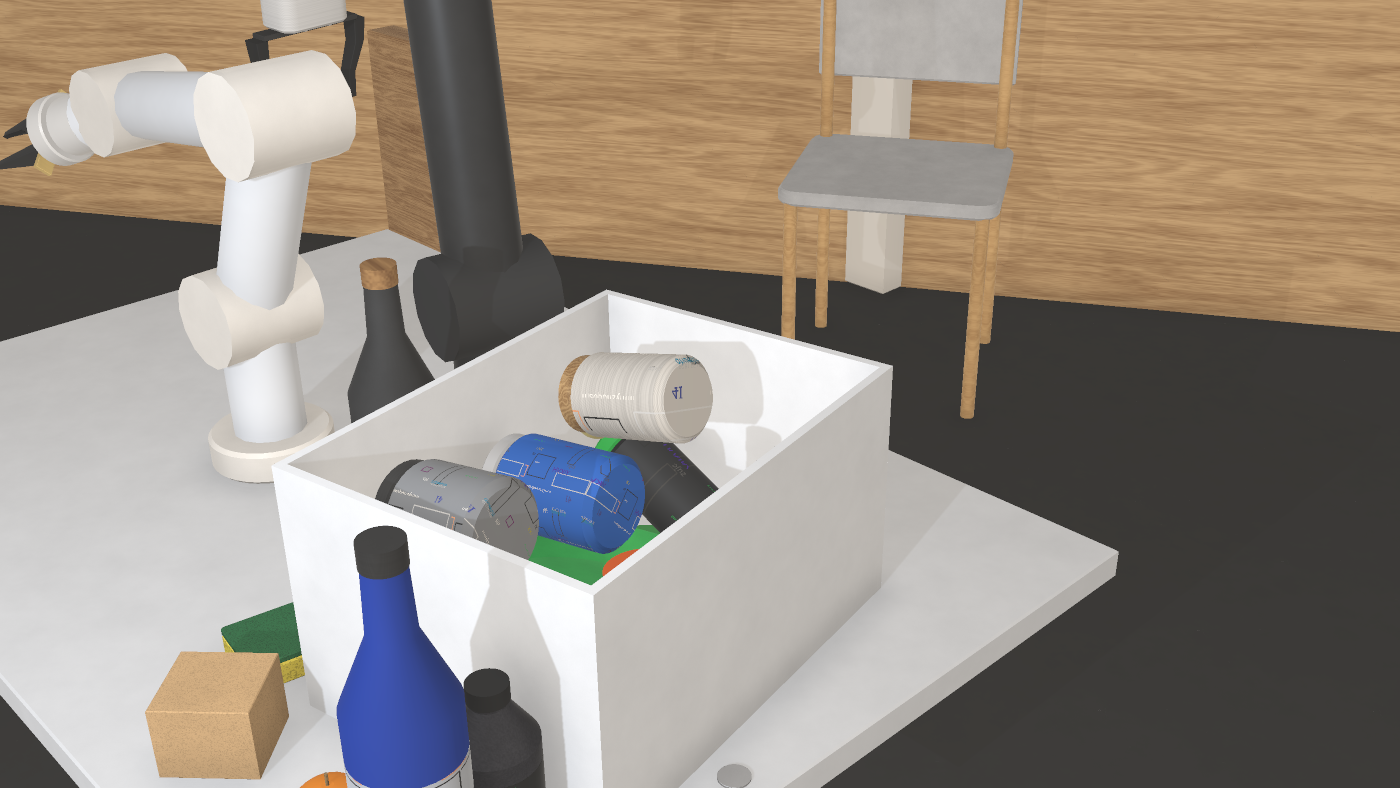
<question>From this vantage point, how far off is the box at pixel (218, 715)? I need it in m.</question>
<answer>1.07 metres.</answer>
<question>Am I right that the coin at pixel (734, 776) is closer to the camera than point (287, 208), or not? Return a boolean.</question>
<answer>True</answer>
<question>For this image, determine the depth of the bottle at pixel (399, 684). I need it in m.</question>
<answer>0.85 metres.</answer>
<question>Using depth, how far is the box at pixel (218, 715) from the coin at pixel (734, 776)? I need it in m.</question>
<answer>0.38 metres.</answer>
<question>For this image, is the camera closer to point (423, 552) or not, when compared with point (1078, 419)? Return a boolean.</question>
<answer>True</answer>
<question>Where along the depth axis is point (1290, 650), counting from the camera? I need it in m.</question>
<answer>2.31 metres.</answer>
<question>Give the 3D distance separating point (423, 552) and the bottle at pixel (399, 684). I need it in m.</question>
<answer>0.17 metres.</answer>
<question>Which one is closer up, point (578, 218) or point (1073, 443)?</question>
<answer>Point (1073, 443).</answer>
